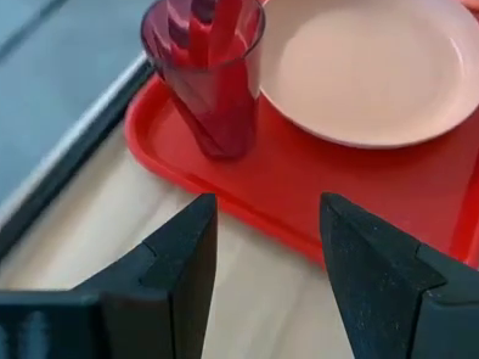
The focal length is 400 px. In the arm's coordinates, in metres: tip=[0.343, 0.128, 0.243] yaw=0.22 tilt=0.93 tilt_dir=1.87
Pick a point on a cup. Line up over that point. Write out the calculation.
Cup: at (203, 23)
Spot straight below the gripper: (284, 335)
Error right in the picture ~ -0.051 m
Error up in the picture ~ 0.214 m
Picture right, in the arm's axes = (cos(yaw), sin(yaw)) = (cos(0.22), sin(0.22)) = (0.976, 0.218)
Picture up, in the arm's axes = (-sin(yaw), cos(yaw)) = (-0.218, 0.976)
Move = error right * picture right + error up * picture up = -0.051 * (0.976, 0.218) + 0.214 * (-0.218, 0.976) = (-0.096, 0.198) m
Target = tip + move = (0.343, 0.128) + (-0.096, 0.198) = (0.247, 0.326) m
Distance to move = sqrt((-0.096)**2 + 0.198**2) = 0.220 m
Lined up before moving (within 0.02 m)? 0.220 >= 0.02, so no
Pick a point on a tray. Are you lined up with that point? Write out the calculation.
Tray: at (427, 184)
Spot straight below the gripper: (284, 335)
Error right in the picture ~ 0.142 m
Error up in the picture ~ 0.128 m
Picture right, in the arm's axes = (cos(yaw), sin(yaw)) = (cos(0.22), sin(0.22)) = (0.976, 0.218)
Picture up, in the arm's axes = (-sin(yaw), cos(yaw)) = (-0.218, 0.976)
Move = error right * picture right + error up * picture up = 0.142 * (0.976, 0.218) + 0.128 * (-0.218, 0.976) = (0.111, 0.156) m
Target = tip + move = (0.343, 0.128) + (0.111, 0.156) = (0.454, 0.284) m
Distance to move = sqrt(0.111**2 + 0.156**2) = 0.191 m
Lined up (within 0.02 m)? 0.191 >= 0.02, so no
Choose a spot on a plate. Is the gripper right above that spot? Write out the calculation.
Plate: at (376, 55)
Spot straight below the gripper: (284, 335)
Error right in the picture ~ 0.123 m
Error up in the picture ~ 0.291 m
Picture right, in the arm's axes = (cos(yaw), sin(yaw)) = (cos(0.22), sin(0.22)) = (0.976, 0.218)
Picture up, in the arm's axes = (-sin(yaw), cos(yaw)) = (-0.218, 0.976)
Move = error right * picture right + error up * picture up = 0.123 * (0.976, 0.218) + 0.291 * (-0.218, 0.976) = (0.057, 0.311) m
Target = tip + move = (0.343, 0.128) + (0.057, 0.311) = (0.400, 0.439) m
Distance to move = sqrt(0.057**2 + 0.311**2) = 0.316 m
Lined up (within 0.02 m)? 0.316 >= 0.02, so no
